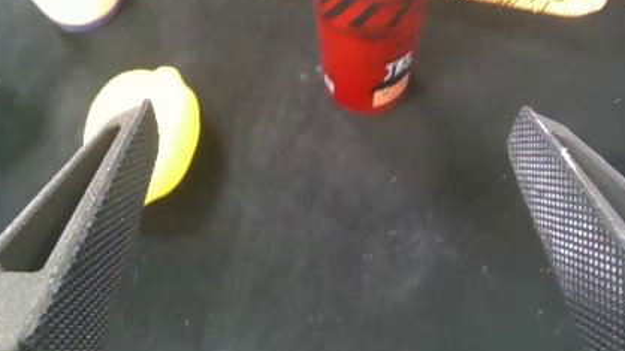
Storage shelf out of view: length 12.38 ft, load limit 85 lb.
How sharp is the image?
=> Somewhat soft and blurry.
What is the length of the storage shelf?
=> The storage shelf is 12.38 ft long.
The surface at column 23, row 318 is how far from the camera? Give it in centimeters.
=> The surface at column 23, row 318 sits about 7.5cm away.
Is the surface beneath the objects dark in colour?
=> Yes, the surface is dark.
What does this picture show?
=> A gripper's two textured grey fingers are open above a dark surface with a yellow lemon-like object, a red cylindrical container and other partly visible items.
